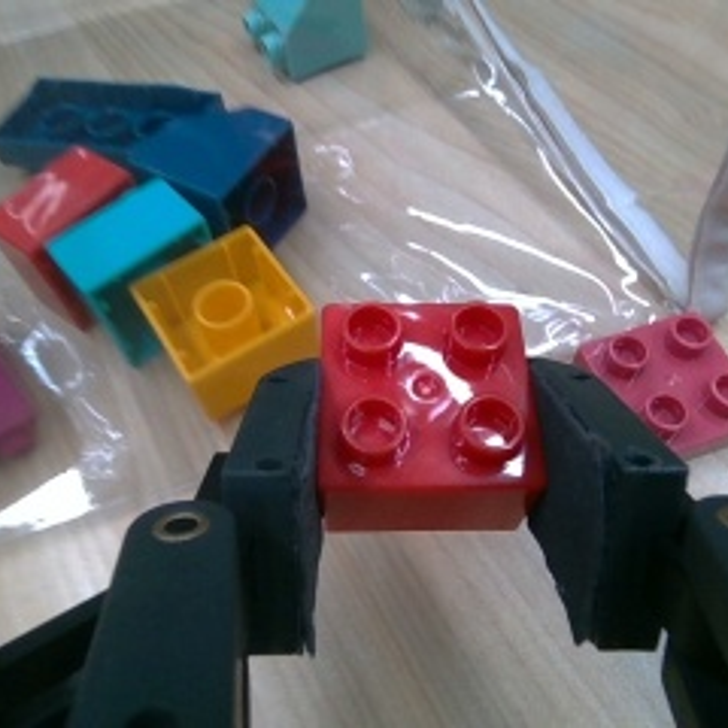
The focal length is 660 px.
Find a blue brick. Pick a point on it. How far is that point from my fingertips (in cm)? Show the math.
Where the fingertips would meet: at (418, 402), depth ≈ 11.2 cm
Blue brick: at (150, 225), depth ≈ 14.9 cm
Ahead = object depth - fingertip depth = 14.9 - 11.2 = 3.7 cm
Right of the fingertips ≈ -5.7 cm
Down from the fingertips ≈ -3.8 cm
Distance = sqrt(ahead^2 + right^2 + down^2) = sqrt(3.7^2 + (-5.7)^2 + (-3.8)^2) = 7.8 cm
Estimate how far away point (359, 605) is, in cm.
13.5
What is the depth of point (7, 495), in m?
0.150
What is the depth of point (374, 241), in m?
0.185
